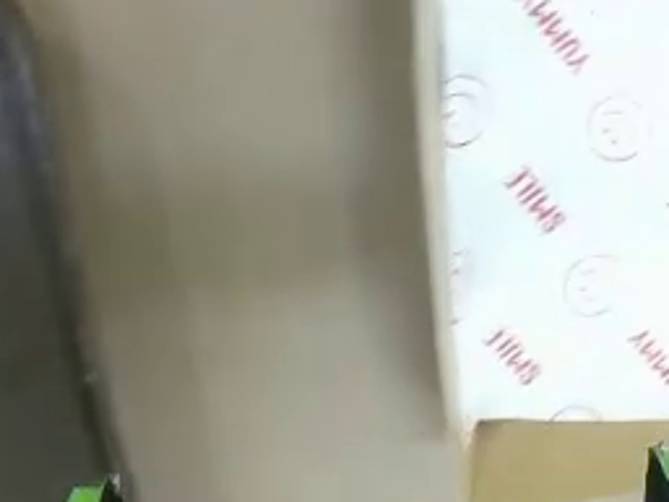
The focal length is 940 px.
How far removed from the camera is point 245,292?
0.246 meters

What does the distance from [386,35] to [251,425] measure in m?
0.113

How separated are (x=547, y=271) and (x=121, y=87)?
0.120 meters

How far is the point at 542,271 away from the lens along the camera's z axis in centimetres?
24.3

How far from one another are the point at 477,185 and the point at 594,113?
0.035 meters

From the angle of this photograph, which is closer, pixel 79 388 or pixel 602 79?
pixel 602 79

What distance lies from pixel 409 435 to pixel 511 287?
5.2cm

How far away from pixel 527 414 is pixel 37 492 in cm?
14.5

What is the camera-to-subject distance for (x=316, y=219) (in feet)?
0.785

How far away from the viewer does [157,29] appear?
223 millimetres

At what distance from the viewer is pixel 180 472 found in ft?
0.869

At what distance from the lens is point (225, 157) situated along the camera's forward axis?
234 mm

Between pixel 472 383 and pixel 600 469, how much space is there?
1.69 inches

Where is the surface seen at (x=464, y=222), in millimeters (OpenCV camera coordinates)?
(33, -7, 239)

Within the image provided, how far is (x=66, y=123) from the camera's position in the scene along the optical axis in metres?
0.231

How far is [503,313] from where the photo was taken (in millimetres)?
247

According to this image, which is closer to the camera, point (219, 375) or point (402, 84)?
point (402, 84)

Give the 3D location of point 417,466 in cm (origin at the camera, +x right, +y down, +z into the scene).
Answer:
(2.3, 6.2, 26.4)

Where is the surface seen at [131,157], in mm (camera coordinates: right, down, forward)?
(-51, -23, 234)

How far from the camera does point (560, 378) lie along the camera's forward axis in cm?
25.4
